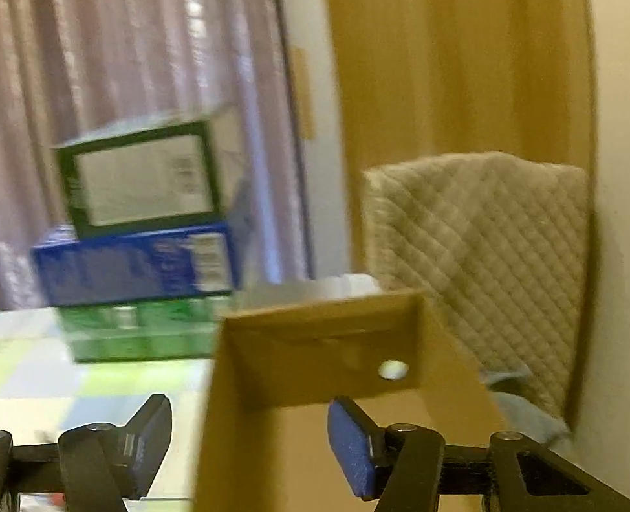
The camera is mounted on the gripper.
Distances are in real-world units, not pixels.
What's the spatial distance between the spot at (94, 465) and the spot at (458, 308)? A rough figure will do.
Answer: 0.79 m
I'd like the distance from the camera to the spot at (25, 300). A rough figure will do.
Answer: 1.66 m
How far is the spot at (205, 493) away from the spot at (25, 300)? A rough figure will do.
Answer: 1.72 m
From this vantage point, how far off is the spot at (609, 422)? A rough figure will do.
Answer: 0.81 m
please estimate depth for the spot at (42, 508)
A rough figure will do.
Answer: 0.38 m
